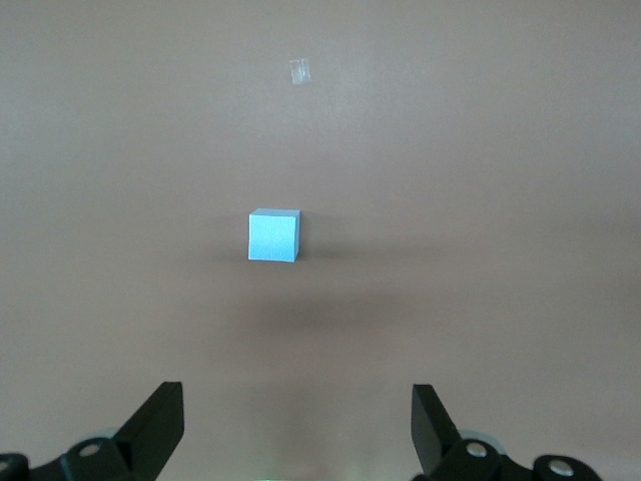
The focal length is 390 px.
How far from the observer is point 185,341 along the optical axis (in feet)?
1.939

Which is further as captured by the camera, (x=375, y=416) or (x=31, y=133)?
(x=375, y=416)

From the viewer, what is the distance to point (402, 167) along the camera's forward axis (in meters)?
0.526

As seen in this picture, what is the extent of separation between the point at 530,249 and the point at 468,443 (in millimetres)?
512

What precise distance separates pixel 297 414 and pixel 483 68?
56.8 centimetres

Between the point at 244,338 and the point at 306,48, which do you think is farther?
the point at 244,338

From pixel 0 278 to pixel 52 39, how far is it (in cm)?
34.8

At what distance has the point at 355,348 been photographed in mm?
590

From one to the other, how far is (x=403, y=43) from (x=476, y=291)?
0.353 metres

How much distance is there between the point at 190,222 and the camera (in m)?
0.548

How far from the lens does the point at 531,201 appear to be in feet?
1.750

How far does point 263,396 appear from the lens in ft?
2.008

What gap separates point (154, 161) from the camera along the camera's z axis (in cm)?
52.9

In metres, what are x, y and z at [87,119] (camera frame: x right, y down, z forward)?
(-0.317, -0.168, 0.517)

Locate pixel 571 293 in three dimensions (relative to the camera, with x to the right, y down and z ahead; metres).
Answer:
(0.363, 0.071, 0.564)

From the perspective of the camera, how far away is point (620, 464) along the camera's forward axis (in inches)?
24.68

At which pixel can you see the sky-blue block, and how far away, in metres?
(272,237), 0.481 metres

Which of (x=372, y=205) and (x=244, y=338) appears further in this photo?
(x=244, y=338)
